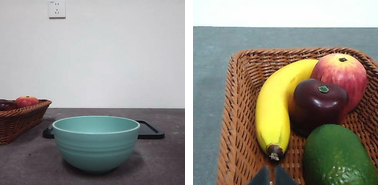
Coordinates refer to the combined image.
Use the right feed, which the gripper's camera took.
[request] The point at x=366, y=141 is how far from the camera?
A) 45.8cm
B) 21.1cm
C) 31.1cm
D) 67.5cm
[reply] C
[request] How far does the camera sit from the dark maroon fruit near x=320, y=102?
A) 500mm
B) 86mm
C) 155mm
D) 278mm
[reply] D
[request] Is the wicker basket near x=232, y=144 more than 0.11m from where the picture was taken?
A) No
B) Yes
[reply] B
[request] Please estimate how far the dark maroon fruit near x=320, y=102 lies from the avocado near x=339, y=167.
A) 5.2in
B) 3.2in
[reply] B
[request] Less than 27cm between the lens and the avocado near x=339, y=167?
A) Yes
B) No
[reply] A
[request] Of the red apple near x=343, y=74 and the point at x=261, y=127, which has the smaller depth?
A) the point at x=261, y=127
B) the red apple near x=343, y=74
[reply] A
